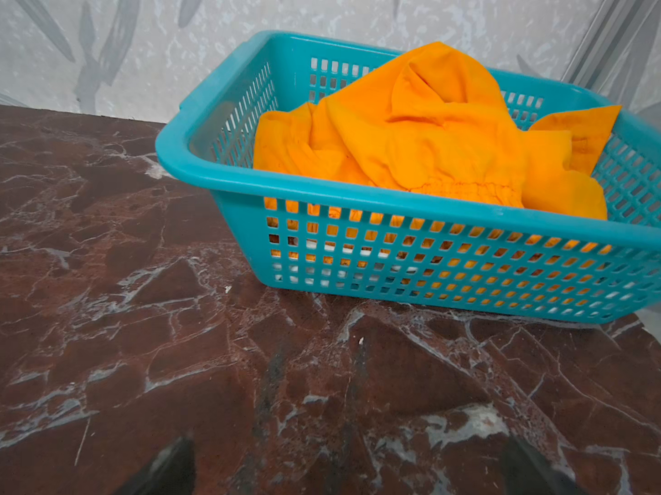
How far to the side of the end effector does the orange cloth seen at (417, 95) lie in inches? No need to be exact.

right 3

how far is the teal basket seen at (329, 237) in front of gripper along the direction its pointing
(in inches) No need to be exact. Leave out the unit.

4

vertical gripper-frame offset to the teal basket in inches? No need to be exact.

up 1

Would a 5 inches advance of the TCP along its approach vector fall short of the orange cloth?

Yes.

